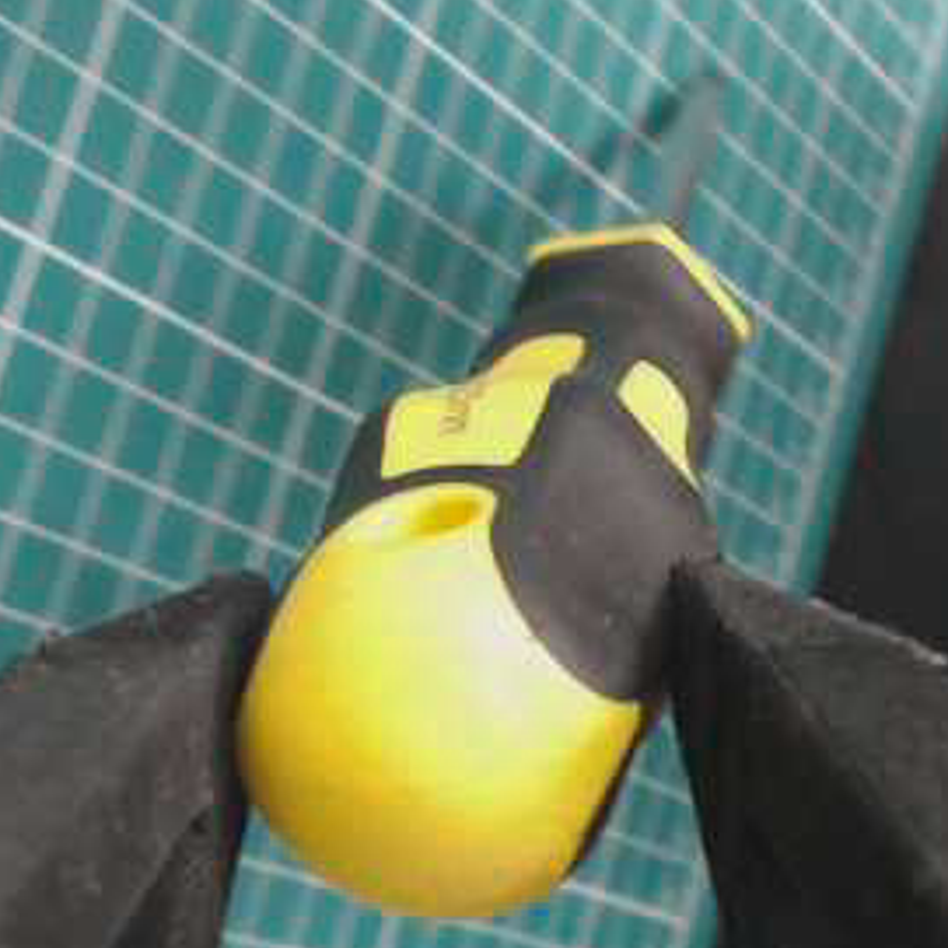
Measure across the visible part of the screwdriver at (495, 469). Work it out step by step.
Physical span ~ 2.4 cm
Endpoints: (375, 415), (694, 558)
Span in pixels = sqrt((694 - 375)**2 + (558 - 415)**2) = 350 px
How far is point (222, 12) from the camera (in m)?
0.263
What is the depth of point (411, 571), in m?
0.138
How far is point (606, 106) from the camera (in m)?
0.322
